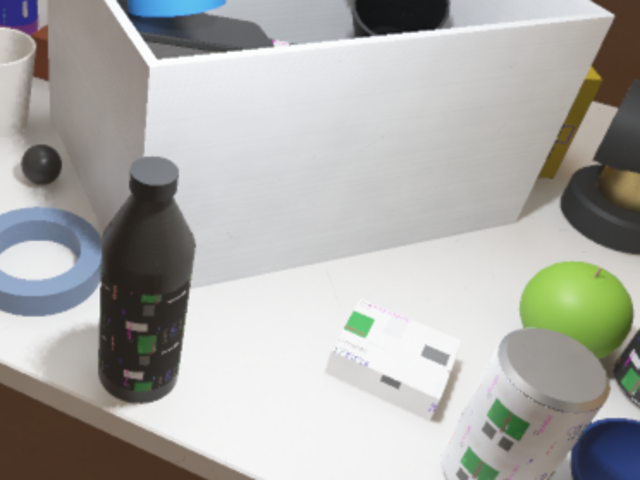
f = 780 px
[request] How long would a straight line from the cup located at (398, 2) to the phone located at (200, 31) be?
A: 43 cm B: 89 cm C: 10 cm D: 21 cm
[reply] D
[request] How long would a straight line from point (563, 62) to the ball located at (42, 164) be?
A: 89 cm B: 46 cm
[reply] B
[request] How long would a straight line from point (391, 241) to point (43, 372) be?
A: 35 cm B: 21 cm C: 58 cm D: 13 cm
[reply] A
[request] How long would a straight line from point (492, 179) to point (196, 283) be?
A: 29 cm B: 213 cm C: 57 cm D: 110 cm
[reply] A
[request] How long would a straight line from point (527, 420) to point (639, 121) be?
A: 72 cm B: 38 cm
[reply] B
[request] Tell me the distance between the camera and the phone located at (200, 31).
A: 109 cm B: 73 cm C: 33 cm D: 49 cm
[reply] B
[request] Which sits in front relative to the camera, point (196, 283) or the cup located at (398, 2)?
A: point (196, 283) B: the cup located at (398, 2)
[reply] A
